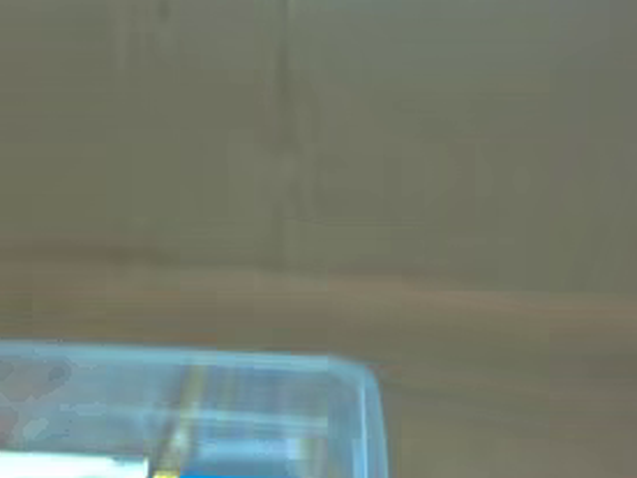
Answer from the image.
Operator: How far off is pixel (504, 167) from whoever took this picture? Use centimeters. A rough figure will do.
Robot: 61
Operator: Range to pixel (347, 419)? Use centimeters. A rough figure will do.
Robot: 34
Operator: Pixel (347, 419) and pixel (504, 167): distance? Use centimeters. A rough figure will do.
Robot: 34
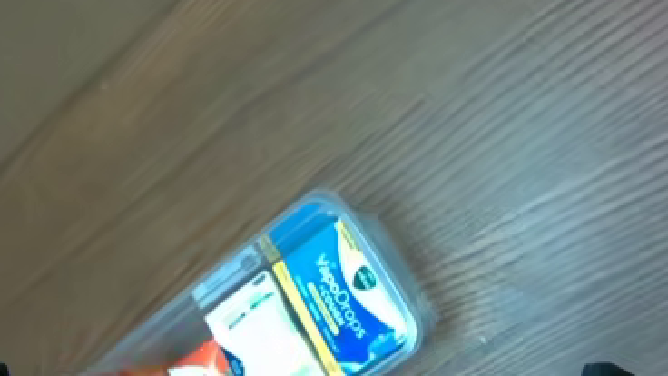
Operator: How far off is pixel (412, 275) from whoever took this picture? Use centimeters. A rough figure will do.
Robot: 50
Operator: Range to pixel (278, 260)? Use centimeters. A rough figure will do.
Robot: 50
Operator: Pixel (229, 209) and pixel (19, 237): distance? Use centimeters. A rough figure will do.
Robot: 32
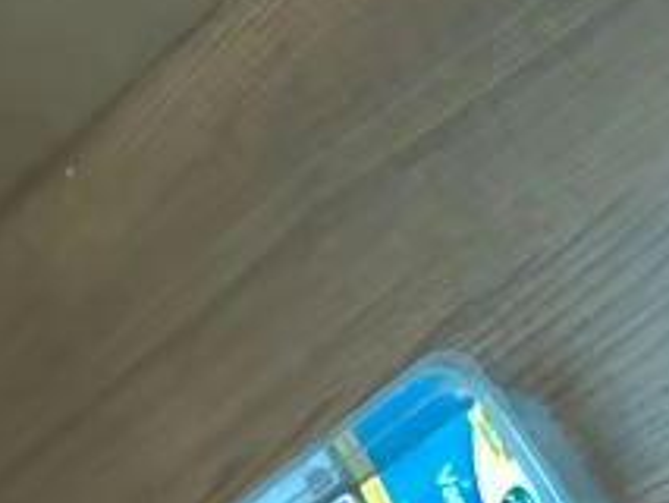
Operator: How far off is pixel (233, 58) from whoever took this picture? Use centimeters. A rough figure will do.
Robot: 64
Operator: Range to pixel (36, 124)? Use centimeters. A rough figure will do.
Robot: 68
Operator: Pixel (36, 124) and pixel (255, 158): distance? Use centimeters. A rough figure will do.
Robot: 16
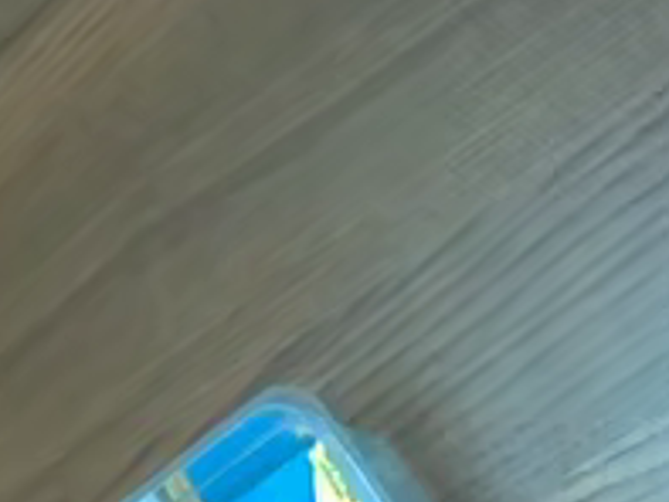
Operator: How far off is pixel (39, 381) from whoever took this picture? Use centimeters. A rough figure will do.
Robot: 59
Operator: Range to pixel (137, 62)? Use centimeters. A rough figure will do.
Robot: 61
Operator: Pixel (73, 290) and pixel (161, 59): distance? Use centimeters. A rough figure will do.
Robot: 13
